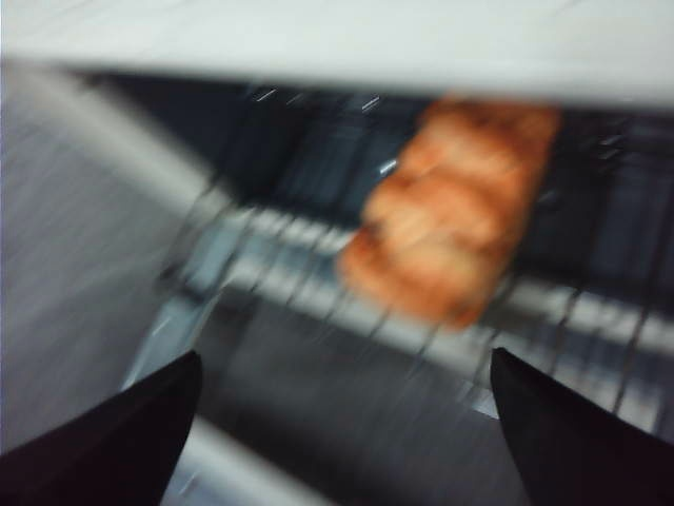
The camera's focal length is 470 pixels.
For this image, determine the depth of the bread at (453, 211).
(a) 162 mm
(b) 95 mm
a

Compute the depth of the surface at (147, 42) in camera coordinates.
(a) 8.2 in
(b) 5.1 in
b

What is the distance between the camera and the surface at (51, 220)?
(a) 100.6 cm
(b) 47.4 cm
b

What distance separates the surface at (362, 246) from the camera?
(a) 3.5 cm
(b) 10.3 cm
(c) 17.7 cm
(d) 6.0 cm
c

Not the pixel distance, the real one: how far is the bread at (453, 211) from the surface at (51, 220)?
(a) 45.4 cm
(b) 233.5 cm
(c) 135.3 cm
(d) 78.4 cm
a

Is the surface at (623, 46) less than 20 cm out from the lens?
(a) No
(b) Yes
b

